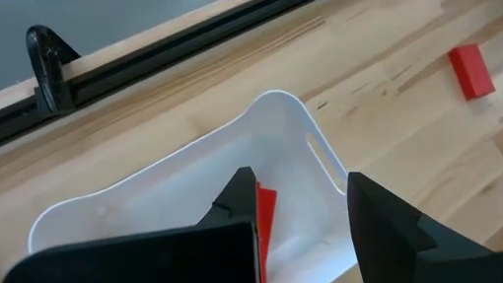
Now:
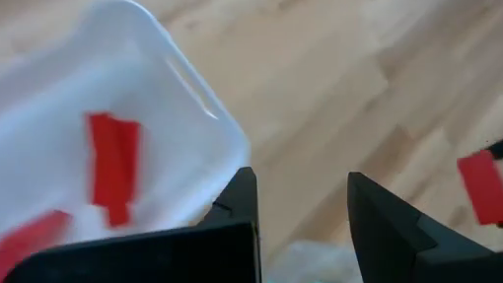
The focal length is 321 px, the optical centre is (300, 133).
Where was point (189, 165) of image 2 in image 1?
[312, 231]
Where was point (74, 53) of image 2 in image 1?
[233, 127]
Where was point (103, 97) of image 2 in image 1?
[249, 164]
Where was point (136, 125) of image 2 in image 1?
[275, 192]
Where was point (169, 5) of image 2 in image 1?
[307, 89]
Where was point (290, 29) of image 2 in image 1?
[409, 110]
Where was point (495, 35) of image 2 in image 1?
out of view
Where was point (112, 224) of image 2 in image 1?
hidden
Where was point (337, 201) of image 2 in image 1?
out of view
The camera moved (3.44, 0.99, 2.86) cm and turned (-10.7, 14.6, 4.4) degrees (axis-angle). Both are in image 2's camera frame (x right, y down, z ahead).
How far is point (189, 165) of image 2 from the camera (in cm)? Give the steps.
In image 1: (312, 231)
Lens distortion: small
With the camera's turn undone = (312, 231) rotated by (10.7, -14.6, -4.4) degrees = (235, 171)
Disparity in x = 235 - 189 = 46 px
Pixels from centre = 235 - 300 = -65 px
Depth = (focal length × move right - pixels from centre × move ahead) / disparity = (321 × 3.44 - (-65) × 2.86) / 46 = (1104.24 - (-185.9)) / 46 = 1290.14 / 46 = 28.0 cm
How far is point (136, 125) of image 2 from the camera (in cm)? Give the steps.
In image 1: (275, 192)
Lens distortion: small
With the camera's turn undone = (275, 192) rotated by (10.7, -14.6, -4.4) degrees = (193, 138)
Disparity in x = 193 - 136 = 57 px
Pixels from centre = 193 - 300 = -107 px
Depth = (focal length × move right - pixels from centre × move ahead) / disparity = (321 × 3.44 - (-107) × 2.86) / 57 = (1104.24 - (-306.02)) / 57 = 1410.26 / 57 = 24.7 cm
